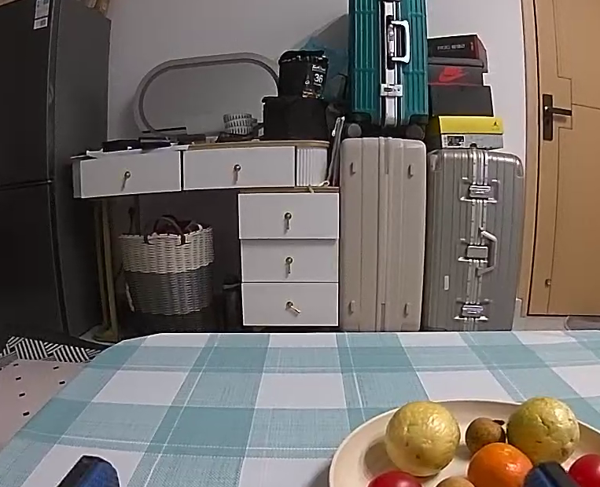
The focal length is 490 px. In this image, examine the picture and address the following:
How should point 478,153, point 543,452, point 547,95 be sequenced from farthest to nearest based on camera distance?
point 547,95 > point 478,153 > point 543,452

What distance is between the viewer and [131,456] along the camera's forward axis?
0.379 meters

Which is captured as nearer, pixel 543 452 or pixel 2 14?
pixel 543 452

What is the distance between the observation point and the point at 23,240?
2.118 m

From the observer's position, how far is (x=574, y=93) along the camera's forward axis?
2.401 metres

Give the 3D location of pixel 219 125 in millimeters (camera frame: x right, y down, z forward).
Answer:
(-412, -618, 2433)

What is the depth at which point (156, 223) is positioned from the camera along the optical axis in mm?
2256

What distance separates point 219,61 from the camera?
241.9 centimetres

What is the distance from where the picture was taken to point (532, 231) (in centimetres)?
252.1

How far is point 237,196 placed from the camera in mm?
2113

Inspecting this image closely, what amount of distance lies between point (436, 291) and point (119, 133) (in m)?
1.851

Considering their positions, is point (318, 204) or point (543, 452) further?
point (318, 204)

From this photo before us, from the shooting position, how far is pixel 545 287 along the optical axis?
8.386 ft

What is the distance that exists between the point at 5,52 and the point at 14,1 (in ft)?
0.944

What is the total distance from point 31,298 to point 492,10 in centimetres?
287.2

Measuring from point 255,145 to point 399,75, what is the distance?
28.14 inches

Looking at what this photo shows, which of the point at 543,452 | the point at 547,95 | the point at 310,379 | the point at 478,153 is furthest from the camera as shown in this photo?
the point at 547,95

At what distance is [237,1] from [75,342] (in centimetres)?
195.5

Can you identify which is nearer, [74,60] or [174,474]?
[174,474]

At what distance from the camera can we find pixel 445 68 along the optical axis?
2.126m

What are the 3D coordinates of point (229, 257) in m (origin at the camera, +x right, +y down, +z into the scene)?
(-0.340, 0.062, 2.320)

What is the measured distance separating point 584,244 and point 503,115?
2.942 feet

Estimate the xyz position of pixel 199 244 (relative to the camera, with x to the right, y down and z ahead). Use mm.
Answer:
(-450, -1, 2144)
